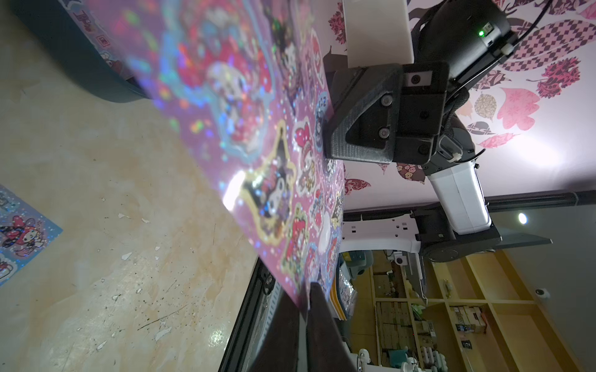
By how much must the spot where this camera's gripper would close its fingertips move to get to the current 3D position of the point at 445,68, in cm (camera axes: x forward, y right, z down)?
(4.8, 10.1, -12.1)

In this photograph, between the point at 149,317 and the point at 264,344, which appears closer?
the point at 264,344

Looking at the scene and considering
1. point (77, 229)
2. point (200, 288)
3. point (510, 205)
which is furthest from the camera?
point (510, 205)

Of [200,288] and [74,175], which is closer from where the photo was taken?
[74,175]

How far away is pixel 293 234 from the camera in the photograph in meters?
0.08

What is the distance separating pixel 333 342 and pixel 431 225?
428 millimetres

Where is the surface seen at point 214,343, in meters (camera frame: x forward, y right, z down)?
(0.332, -0.136, 0.247)

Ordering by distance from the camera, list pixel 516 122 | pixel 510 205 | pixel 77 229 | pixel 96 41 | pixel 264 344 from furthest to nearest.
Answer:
pixel 510 205 → pixel 516 122 → pixel 96 41 → pixel 77 229 → pixel 264 344

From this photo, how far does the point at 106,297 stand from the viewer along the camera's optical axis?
21.2 centimetres

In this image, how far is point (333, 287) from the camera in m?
0.74

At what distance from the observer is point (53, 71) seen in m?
0.20

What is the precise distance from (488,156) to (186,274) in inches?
34.19

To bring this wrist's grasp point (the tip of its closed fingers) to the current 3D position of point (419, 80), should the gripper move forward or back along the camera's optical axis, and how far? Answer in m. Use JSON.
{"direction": "forward", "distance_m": 0.056}

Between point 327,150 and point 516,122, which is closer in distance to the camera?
point 327,150

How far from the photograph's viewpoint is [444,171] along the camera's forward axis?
0.902ft

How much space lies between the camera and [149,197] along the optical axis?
0.27 meters

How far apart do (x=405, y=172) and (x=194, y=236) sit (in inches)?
27.16

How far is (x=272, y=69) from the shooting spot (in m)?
0.06

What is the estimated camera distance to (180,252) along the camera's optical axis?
11.77 inches

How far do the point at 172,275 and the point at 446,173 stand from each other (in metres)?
0.39

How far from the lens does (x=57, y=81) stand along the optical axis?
0.20 metres

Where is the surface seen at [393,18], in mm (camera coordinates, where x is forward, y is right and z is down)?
(146, 66, -106)

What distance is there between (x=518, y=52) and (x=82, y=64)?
0.82 meters

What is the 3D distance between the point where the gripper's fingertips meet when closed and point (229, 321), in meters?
0.36

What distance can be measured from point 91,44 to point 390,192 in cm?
83.1

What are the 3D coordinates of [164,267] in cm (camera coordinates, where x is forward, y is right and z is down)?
(27.4, -17.8, 11.0)

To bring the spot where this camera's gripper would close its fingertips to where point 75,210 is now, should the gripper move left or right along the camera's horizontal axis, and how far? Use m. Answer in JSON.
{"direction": "left", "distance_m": 0.215}
